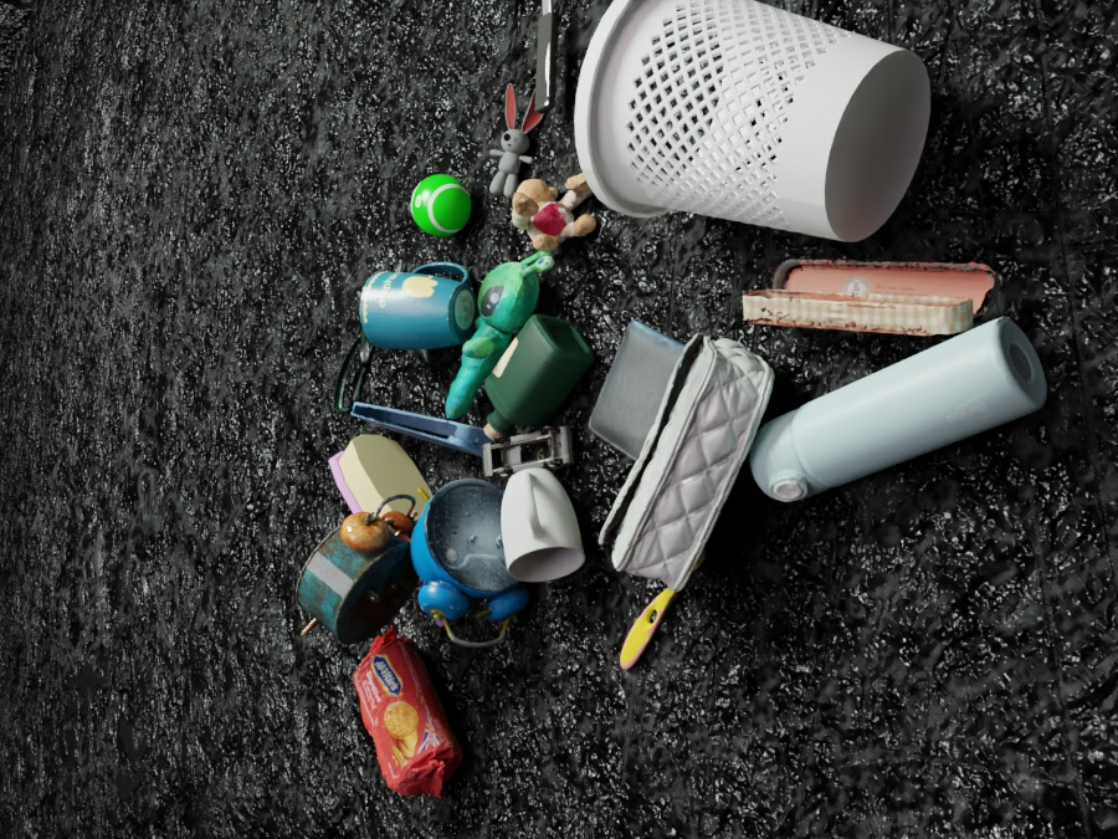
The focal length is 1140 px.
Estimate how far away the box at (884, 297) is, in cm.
83.6
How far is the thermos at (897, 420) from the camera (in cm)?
79.9
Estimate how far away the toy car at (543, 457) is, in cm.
108.9
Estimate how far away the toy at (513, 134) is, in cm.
117.6
